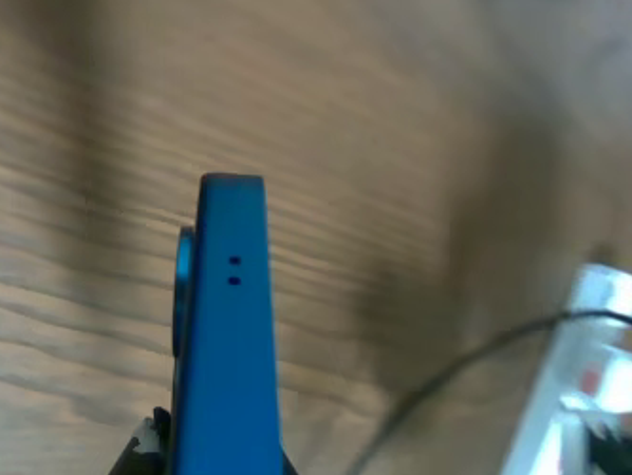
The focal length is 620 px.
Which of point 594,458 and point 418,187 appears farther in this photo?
point 418,187

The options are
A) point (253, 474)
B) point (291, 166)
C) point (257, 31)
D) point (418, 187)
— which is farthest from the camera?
point (418, 187)

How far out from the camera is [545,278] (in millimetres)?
492

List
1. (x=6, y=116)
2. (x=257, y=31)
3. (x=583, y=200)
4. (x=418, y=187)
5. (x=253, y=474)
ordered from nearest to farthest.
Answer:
(x=253, y=474) → (x=6, y=116) → (x=257, y=31) → (x=418, y=187) → (x=583, y=200)

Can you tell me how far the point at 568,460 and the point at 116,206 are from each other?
0.221m

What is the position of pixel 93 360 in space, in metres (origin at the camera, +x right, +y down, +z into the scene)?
(-0.088, 0.049, 0.234)

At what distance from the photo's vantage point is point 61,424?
0.232 meters

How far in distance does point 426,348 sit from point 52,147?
0.908 feet

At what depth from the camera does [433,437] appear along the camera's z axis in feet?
1.457

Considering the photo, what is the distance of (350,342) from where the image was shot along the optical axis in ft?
1.141

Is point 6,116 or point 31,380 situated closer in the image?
point 6,116

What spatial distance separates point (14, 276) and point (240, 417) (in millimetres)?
164

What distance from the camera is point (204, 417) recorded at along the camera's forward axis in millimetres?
69

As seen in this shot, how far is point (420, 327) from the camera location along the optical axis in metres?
0.392

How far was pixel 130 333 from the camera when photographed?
0.797 feet

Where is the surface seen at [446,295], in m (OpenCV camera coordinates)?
(0.079, 0.036, 0.402)

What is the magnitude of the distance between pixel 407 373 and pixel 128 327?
8.20 inches

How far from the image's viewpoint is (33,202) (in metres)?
0.200

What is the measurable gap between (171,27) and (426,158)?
172 mm

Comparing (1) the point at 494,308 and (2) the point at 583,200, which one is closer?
(1) the point at 494,308

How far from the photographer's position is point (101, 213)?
0.220 meters

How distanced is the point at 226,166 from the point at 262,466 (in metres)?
0.199

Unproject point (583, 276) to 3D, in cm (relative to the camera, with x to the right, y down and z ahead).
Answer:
(20.8, 3.1, 52.9)
